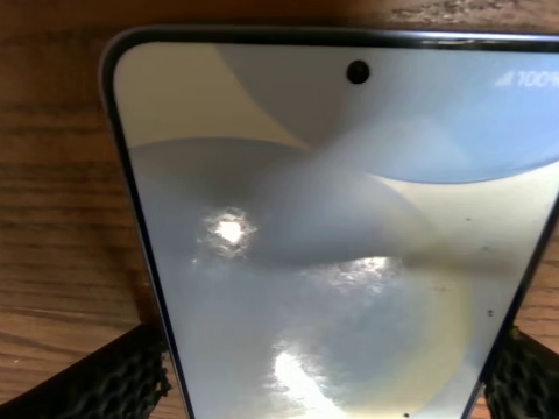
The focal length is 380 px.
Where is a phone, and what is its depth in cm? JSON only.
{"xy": [353, 161], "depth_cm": 6.4}
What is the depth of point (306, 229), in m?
0.071
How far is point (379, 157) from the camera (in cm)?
6.4
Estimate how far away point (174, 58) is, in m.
0.057
